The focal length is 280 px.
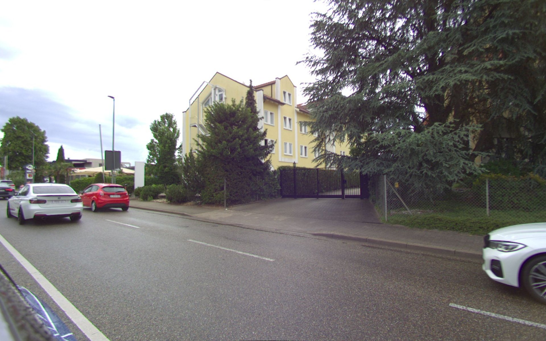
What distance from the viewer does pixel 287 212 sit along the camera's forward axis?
43.0 ft

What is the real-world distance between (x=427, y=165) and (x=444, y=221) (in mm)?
2396

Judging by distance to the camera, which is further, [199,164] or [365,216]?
[199,164]

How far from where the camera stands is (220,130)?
591 inches

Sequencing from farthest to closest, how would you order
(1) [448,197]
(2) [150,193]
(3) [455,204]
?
1. (2) [150,193]
2. (1) [448,197]
3. (3) [455,204]

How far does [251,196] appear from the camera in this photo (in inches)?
699

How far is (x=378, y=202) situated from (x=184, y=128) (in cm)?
3188

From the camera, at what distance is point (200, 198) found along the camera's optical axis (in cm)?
1691

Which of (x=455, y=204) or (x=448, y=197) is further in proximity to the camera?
(x=448, y=197)

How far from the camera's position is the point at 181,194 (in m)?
17.9

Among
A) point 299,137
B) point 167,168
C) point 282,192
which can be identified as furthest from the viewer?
point 167,168

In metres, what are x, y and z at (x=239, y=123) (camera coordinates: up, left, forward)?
(2.53, 1.67, 16.02)

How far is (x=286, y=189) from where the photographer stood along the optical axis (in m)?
19.5

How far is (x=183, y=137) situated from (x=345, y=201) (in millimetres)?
29394

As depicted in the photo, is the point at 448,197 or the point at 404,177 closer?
the point at 404,177

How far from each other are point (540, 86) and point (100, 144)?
105ft

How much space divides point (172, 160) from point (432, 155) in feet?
129

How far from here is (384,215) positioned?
10587 mm

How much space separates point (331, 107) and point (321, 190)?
1311 cm

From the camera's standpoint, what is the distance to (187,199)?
55.0ft

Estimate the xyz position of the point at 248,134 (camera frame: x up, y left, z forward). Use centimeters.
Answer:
(200, 123, 1680)

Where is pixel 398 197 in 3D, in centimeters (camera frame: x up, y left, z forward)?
(-104, -504, 1101)

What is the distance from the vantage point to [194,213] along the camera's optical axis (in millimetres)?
13676
